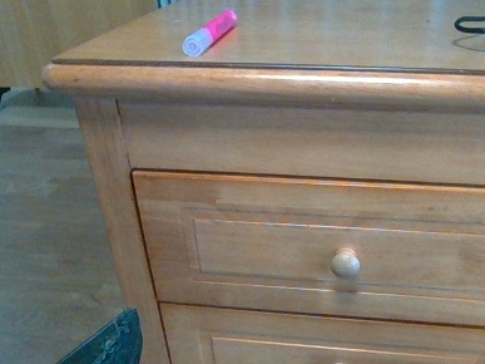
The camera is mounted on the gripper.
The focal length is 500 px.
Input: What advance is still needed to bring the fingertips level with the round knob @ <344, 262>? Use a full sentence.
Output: The remaining forward travel before the fingers are even with the round knob @ <344, 262> is 0.268m.
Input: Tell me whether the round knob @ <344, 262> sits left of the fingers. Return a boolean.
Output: False
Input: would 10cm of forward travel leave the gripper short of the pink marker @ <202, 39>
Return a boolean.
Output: True
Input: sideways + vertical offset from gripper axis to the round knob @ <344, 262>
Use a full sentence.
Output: Aligning the claw with the round knob @ <344, 262> in the tool frame takes 0.031m to the right and 0.182m down.
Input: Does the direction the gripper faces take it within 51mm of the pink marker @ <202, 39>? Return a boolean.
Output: False
